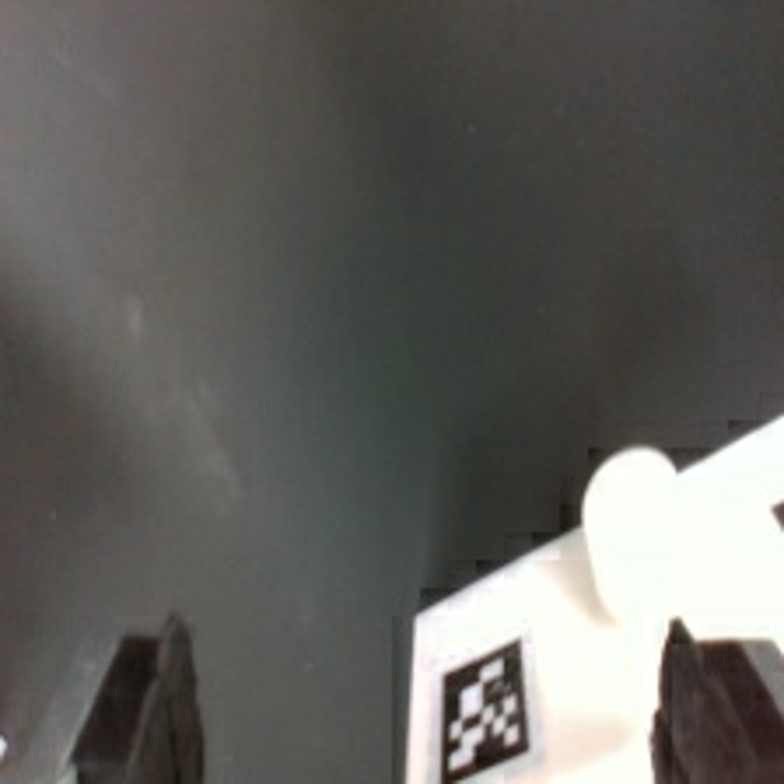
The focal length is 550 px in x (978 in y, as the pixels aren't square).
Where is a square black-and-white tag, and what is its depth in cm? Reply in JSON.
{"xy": [484, 722], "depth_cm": 12.2}
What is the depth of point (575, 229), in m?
0.125
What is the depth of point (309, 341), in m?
0.136
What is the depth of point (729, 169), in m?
0.120
